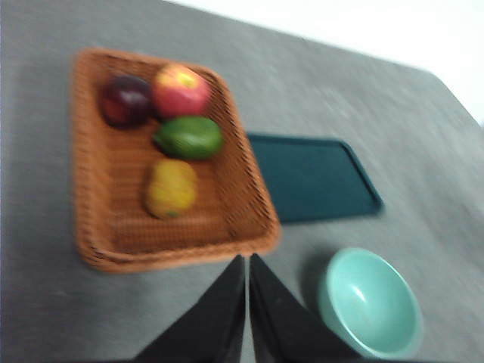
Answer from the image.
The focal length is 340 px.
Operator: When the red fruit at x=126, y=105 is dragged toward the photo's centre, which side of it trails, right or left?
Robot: left
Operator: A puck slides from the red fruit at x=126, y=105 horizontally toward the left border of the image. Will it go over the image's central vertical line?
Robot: no
